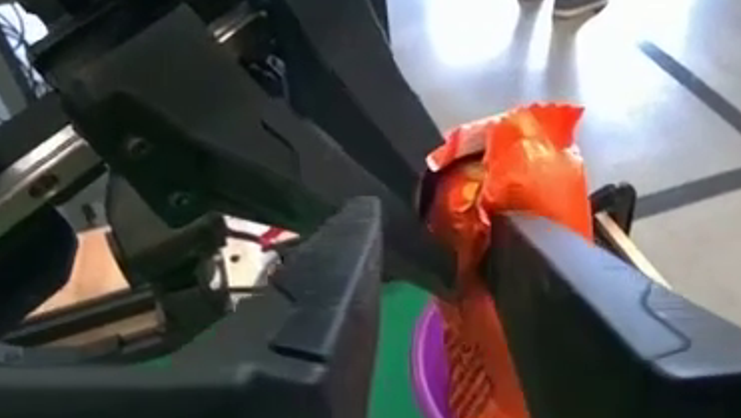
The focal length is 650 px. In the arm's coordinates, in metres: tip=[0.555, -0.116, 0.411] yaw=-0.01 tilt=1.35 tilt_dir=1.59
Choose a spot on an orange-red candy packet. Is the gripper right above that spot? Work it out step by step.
Orange-red candy packet: pixel (506, 177)
Going straight down, the gripper lands at: (457, 269)
Offset right in the picture ≈ 0.008 m
Offset up in the picture ≈ 0.002 m
Picture right, in the arm's axes = (cos(yaw), sin(yaw)) = (cos(-0.01), sin(-0.01)) = (1.000, -0.010)
Picture up, in the arm's axes = (-sin(yaw), cos(yaw)) = (0.010, 1.000)
Move = offset right × picture right + offset up × picture up = 0.008 × (1.000, -0.010) + 0.002 × (0.010, 1.000) = (0.008, 0.002) m
New position = tip + move = (0.555, -0.116) + (0.008, 0.002) = (0.563, -0.114) m
Length of the move = √(0.008² + 0.002²) = 0.008 m
Lined up (within 0.02 m)? 0.008 < 0.02, so yes
